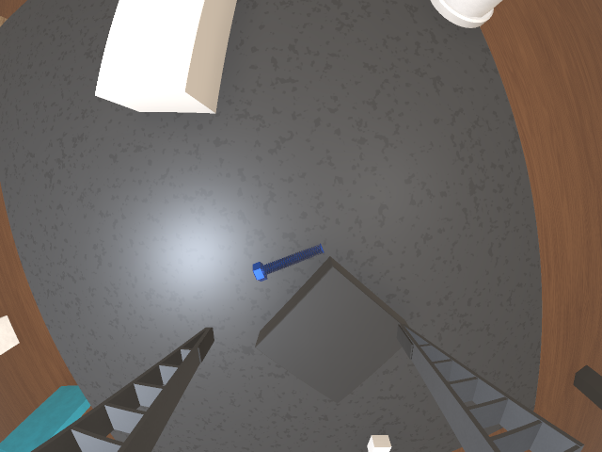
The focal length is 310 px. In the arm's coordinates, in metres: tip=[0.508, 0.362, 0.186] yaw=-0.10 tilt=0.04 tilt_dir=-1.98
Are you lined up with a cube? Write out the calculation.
Cube: at (379, 443)
Going straight down, the gripper lands at: (306, 257)
Error right in the image ≈ 0.104 m
Error up in the image ≈ -0.284 m
Image right, in the arm's axes = (cos(yaw), sin(yaw)) = (cos(-0.10), sin(-0.10)) = (0.995, -0.100)
Image up, in the arm's axes = (-sin(yaw), cos(yaw)) = (0.100, 0.995)
Move = error right × image right + error up × image up = 0.104 × (0.995, -0.100) + (-0.284) × (0.100, 0.995) = (0.075, -0.293) m
Goal = tip + move = (0.508, 0.362) + (0.075, -0.293) = (0.583, 0.069) m
Length of the move = √(0.075² + (-0.293)²) = 0.302 m
Lined up (within 0.02 m)? 0.302 ≥ 0.02, so no
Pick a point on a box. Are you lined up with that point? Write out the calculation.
Box: at (332, 332)
Going straight down, the gripper lands at: (306, 257)
Error right in the image ≈ 0.026 m
Error up in the image ≈ -0.074 m
Image right, in the arm's axes = (cos(yaw), sin(yaw)) = (cos(-0.10), sin(-0.10)) = (0.995, -0.100)
Image up, in the arm's axes = (-sin(yaw), cos(yaw)) = (0.100, 0.995)
Move = error right × image right + error up × image up = 0.026 × (0.995, -0.100) + (-0.074) × (0.100, 0.995) = (0.018, -0.076) m
Goal = tip + move = (0.508, 0.362) + (0.018, -0.076) = (0.526, 0.286) m
Length of the move = √(0.018² + (-0.076)²) = 0.078 m
Lined up (within 0.02 m)? 0.078 ≥ 0.02, so no
